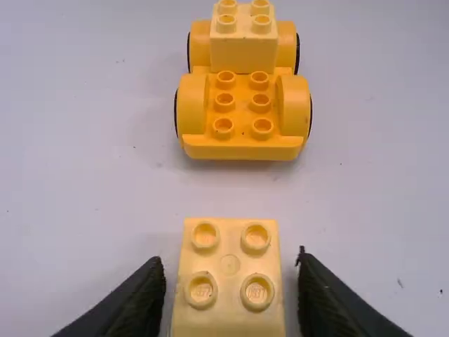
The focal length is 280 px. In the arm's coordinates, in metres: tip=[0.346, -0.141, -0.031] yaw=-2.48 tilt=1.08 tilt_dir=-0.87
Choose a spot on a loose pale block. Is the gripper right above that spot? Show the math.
Loose pale block: at (229, 280)
Spot straight below the gripper: (231, 270)
Offset right in the image ≈ 0.000 m
Offset up in the image ≈ -0.006 m
Image right, in the arm's axes = (cos(yaw), sin(yaw)) = (cos(-2.48), sin(-2.48)) = (-0.789, -0.614)
Image up, in the arm's axes = (-sin(yaw), cos(yaw)) = (0.614, -0.789)
Move = offset right × image right + offset up × image up = 0.000 × (-0.789, -0.614) + (-0.006) × (0.614, -0.789) = (-0.004, 0.005) m
Target = tip + move = (0.346, -0.141) + (-0.004, 0.005) = (0.342, -0.136) m
Distance to move = √((-0.004)² + 0.005²) = 0.006 m
Lined up (within 0.02 m)? 0.006 < 0.02, so yes
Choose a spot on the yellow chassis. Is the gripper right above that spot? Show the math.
Yellow chassis: at (243, 111)
Spot straight below the gripper: (231, 270)
Offset right in the image ≈ 0.006 m
Offset up in the image ≈ 0.064 m
Image right, in the arm's axes = (cos(yaw), sin(yaw)) = (cos(-2.48), sin(-2.48)) = (-0.789, -0.614)
Image up, in the arm's axes = (-sin(yaw), cos(yaw)) = (0.614, -0.789)
Move = offset right × image right + offset up × image up = 0.006 × (-0.789, -0.614) + 0.064 × (0.614, -0.789) = (0.035, -0.054) m
Target = tip + move = (0.346, -0.141) + (0.035, -0.054) = (0.381, -0.195) m
Distance to move = √(0.035² + (-0.054)²) = 0.064 m
Lined up (within 0.02 m)? 0.064 ≥ 0.02, so no
